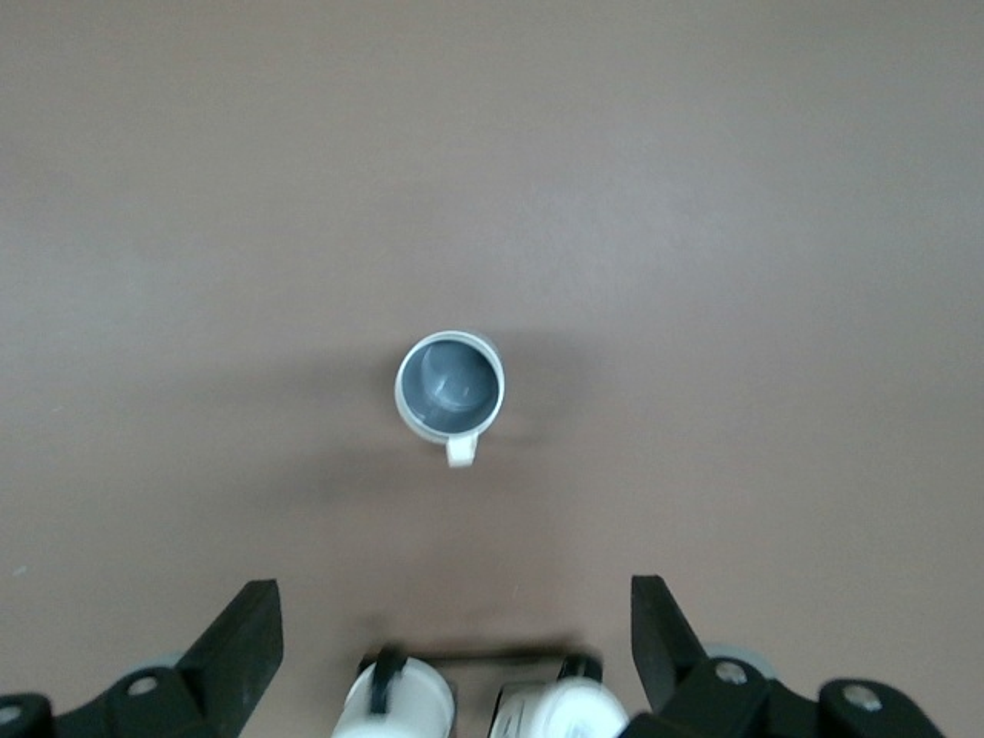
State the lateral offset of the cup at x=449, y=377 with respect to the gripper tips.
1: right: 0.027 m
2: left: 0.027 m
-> 2: left: 0.027 m
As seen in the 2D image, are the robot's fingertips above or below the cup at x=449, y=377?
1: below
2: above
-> 1: below
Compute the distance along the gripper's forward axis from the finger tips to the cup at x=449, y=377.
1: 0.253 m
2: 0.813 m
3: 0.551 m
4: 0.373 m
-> 4: 0.373 m
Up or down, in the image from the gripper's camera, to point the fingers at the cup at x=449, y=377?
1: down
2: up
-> 2: up
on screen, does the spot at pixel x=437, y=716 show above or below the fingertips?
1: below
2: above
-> 1: below
